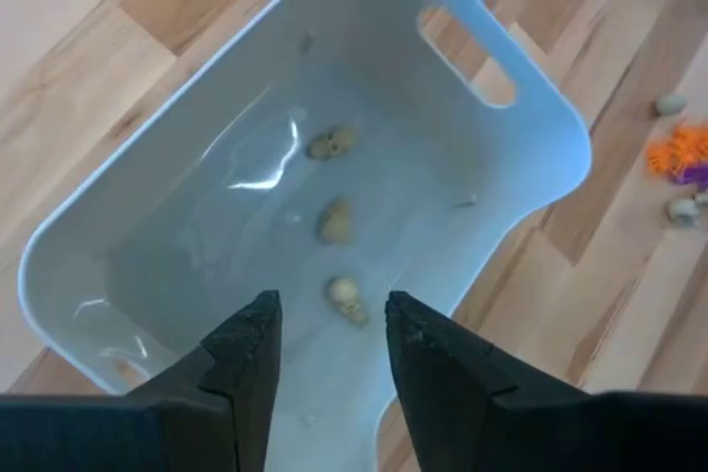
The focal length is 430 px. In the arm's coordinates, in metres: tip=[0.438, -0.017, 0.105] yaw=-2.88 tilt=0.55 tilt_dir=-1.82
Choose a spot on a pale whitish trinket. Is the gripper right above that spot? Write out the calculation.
Pale whitish trinket: pixel (341, 290)
Spot straight below the gripper: (257, 303)
Offset right in the image: about 0.044 m
Offset up in the image: about 0.007 m
Image right, in the arm's axes = (cos(yaw), sin(yaw)) = (cos(-2.88), sin(-2.88)) = (-0.966, -0.259)
Image up, in the arm's axes = (-sin(yaw), cos(yaw)) = (0.259, -0.966)
Move = offset right * image right + offset up * image up = 0.044 * (-0.966, -0.259) + 0.007 * (0.259, -0.966) = (-0.041, -0.018) m
New position = tip + move = (0.438, -0.017) + (-0.041, -0.018) = (0.397, -0.035) m
Distance to move = sqrt((-0.041)^2 + (-0.018)^2) = 0.045 m
Lined up (within 0.02 m)? 0.045 >= 0.02, so no
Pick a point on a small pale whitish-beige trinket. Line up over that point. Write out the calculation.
Small pale whitish-beige trinket: pixel (670, 104)
Spot straight below the gripper: (257, 303)
Offset right in the image: about 0.302 m
Offset up in the image: about 0.141 m
Image right, in the arm's axes = (cos(yaw), sin(yaw)) = (cos(-2.88), sin(-2.88)) = (-0.966, -0.259)
Image up, in the arm's axes = (-sin(yaw), cos(yaw)) = (0.259, -0.966)
Move = offset right * image right + offset up * image up = 0.302 * (-0.966, -0.259) + 0.141 * (0.259, -0.966) = (-0.255, -0.214) m
New position = tip + move = (0.438, -0.017) + (-0.255, -0.214) = (0.183, -0.231) m
Distance to move = sqrt((-0.255)^2 + (-0.214)^2) = 0.333 m
Lined up before moving (within 0.02 m)? 0.333 >= 0.02, so no
